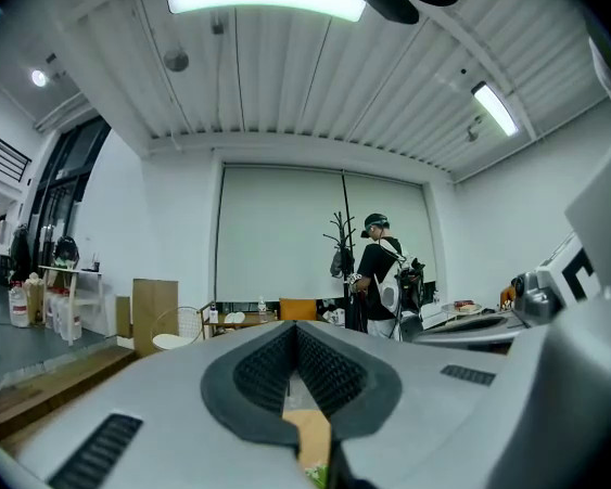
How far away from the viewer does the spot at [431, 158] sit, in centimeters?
251.3 centimeters
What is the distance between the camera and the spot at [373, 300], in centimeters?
111.4 centimeters
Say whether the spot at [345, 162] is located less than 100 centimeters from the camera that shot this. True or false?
false
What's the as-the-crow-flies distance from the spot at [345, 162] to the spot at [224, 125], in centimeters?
179.1 centimeters
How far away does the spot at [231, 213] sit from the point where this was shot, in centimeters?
198.0 centimeters
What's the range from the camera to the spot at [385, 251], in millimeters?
1054 millimeters
